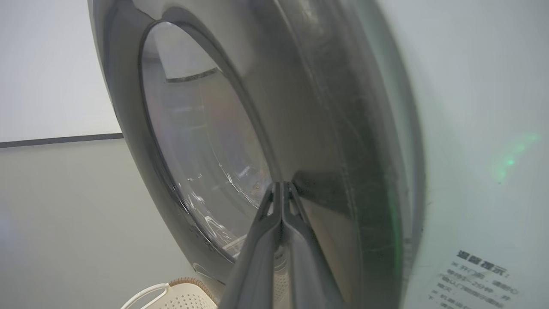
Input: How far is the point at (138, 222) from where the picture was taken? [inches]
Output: 30.8 inches.
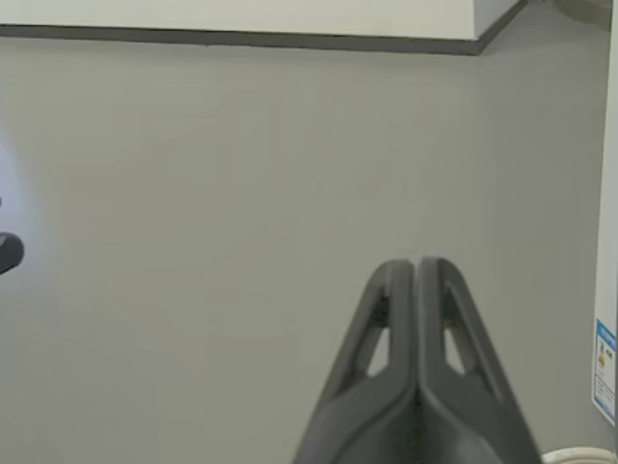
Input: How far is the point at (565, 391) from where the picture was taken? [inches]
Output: 29.4 inches.
